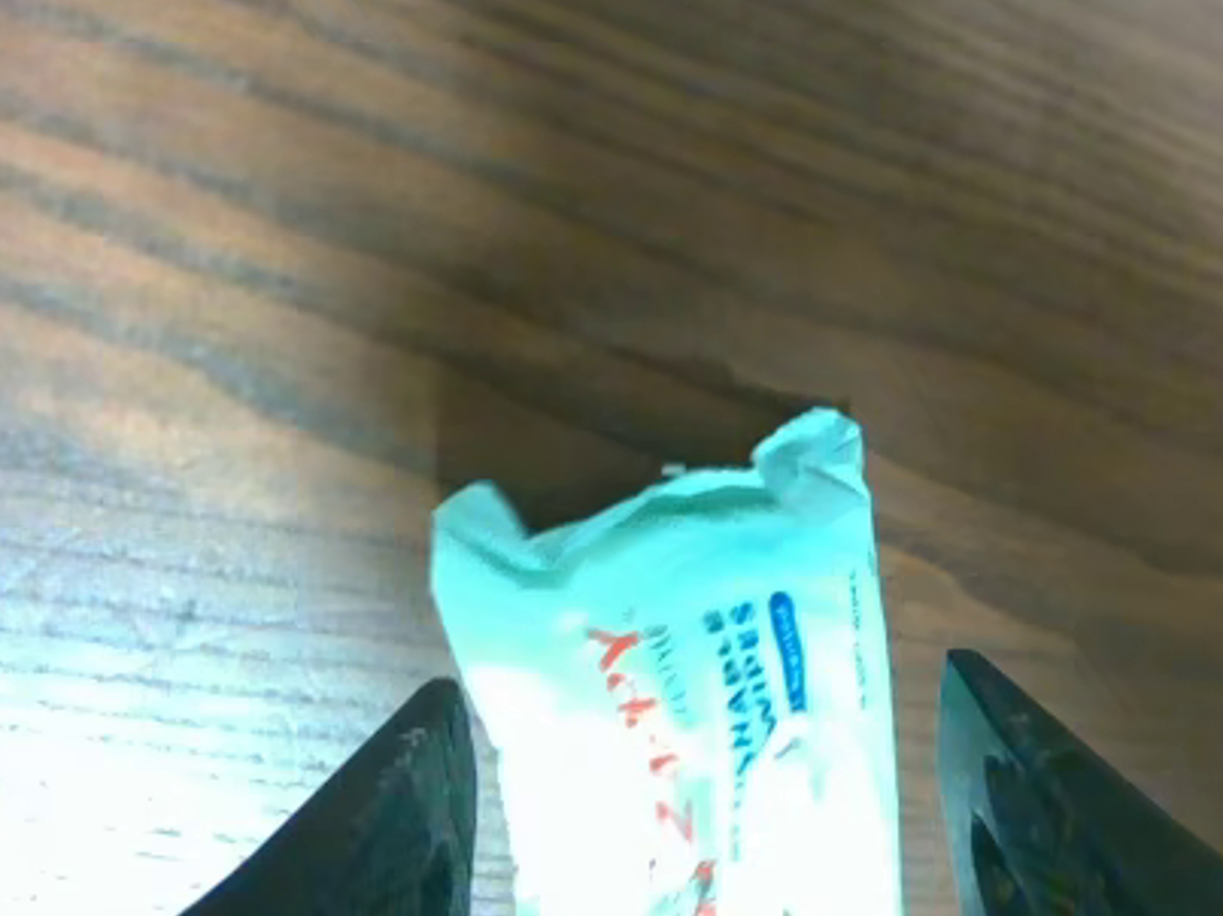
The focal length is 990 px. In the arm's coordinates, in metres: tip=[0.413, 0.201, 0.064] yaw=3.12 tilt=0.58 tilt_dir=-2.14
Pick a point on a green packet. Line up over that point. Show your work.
Green packet: at (669, 638)
Where the gripper would land: (578, 663)
Gap right in the picture ≈ 0.013 m
Gap up in the picture ≈ 0.002 m
Picture right, in the arm's axes = (cos(yaw), sin(yaw)) = (cos(3.12), sin(3.12)) = (-1.000, 0.022)
Picture up, in the arm's axes = (-sin(yaw), cos(yaw)) = (-0.022, -1.000)
Move = gap right × picture right + gap up × picture up = 0.013 × (-1.000, 0.022) + 0.002 × (-0.022, -1.000) = (-0.013, -0.002) m
Target = tip + move = (0.413, 0.201) + (-0.013, -0.002) = (0.400, 0.199) m
Distance to move = √((-0.013)² + (-0.002)²) = 0.013 m
Already lined up (within 0.02 m)? 0.013 < 0.02, so yes
